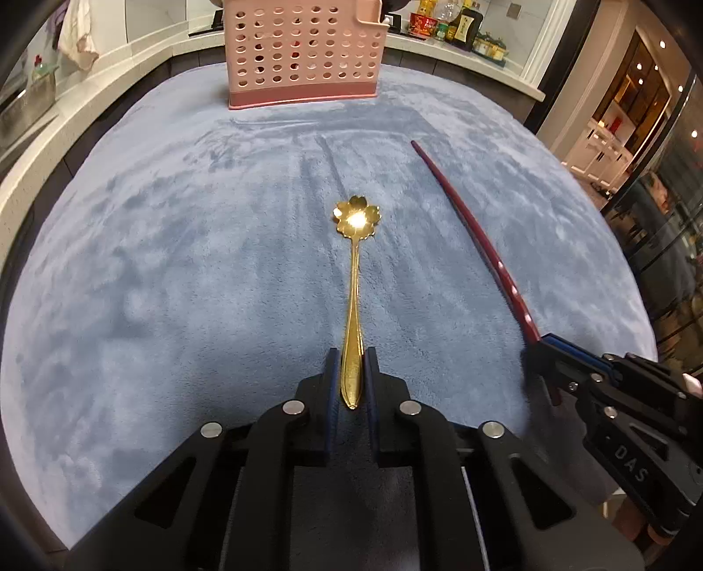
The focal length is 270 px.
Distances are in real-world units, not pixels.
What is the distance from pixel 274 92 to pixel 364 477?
0.34 meters

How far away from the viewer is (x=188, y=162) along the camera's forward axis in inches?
6.90

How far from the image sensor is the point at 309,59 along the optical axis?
0.21 m

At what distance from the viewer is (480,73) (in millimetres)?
632

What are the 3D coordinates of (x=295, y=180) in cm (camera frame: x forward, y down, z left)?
(17.7, -7.3, 4.0)

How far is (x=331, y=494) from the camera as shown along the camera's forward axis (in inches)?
3.60

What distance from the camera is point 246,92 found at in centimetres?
22.5

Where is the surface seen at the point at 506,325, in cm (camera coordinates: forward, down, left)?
(14.4, 2.5, -9.4)

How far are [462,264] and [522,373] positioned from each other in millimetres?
78

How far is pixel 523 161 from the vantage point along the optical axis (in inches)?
10.02

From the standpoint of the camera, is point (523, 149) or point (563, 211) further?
point (523, 149)

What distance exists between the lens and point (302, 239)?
153mm

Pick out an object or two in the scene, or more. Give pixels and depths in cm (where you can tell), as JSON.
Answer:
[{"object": "blue-grey cloth", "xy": [175, 263], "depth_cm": 13.0}, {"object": "basket", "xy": [303, 52]}, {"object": "gold spoon", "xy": [352, 289], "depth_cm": 14.3}, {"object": "chopstick", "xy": [475, 232], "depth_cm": 17.6}]

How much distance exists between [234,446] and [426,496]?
0.06 meters

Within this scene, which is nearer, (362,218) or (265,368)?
(265,368)

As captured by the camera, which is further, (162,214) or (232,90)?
(232,90)

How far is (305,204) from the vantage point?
0.17 m

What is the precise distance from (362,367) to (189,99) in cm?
38.9
